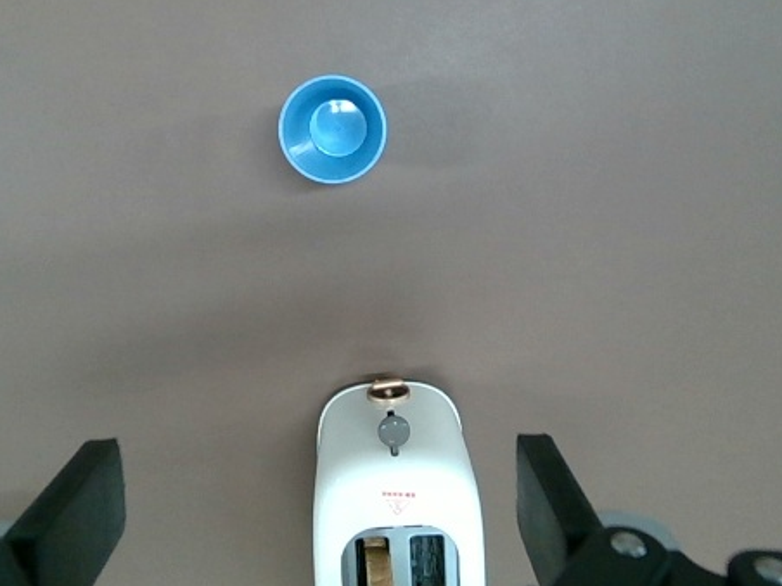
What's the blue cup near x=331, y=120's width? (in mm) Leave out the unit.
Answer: 89
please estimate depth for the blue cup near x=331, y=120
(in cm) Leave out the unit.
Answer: 59.8
